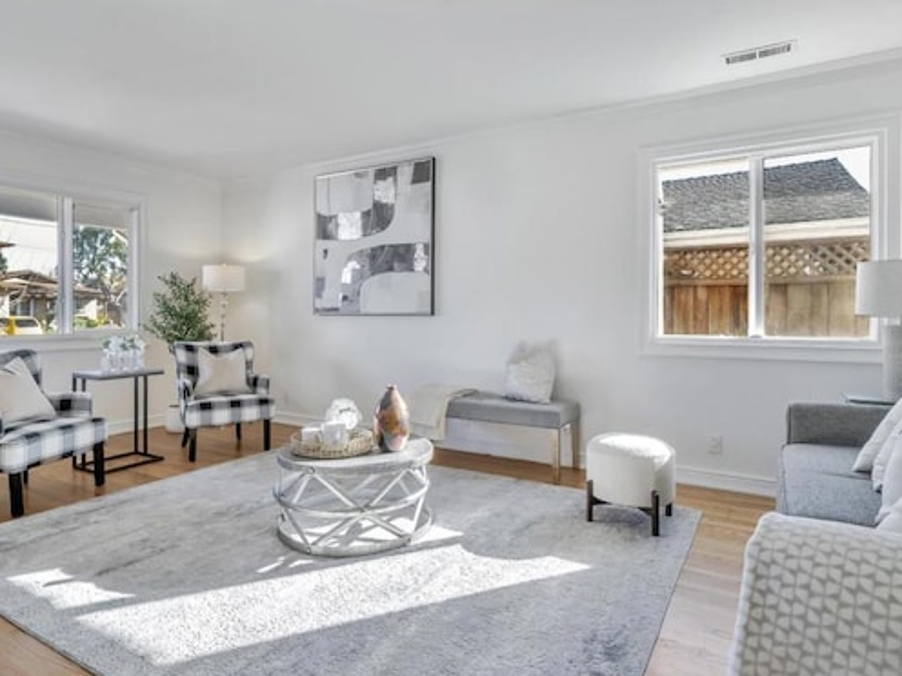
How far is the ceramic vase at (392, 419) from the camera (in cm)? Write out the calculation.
Endpoints: (391, 385), (393, 452)
True span ≈ 32.5 cm
Apparent span = sqrt((393 - 391)^2 + (452 - 385)^2) = 67 px
Focal length ≈ 560 px
Distance from the camera = focal length * true span / apparent span = 560 * 32.5 / 67 = 271.6 cm
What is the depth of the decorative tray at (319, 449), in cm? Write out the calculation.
Endpoints: (289, 447), (374, 441)
True span ≈ 39.7 cm
Apparent span = sqrt((374 - 289)^2 + (447 - 441)^2) = 85 px
Distance from the camera = focal length * true span / apparent span = 560 * 39.7 / 85 = 261.6 cm
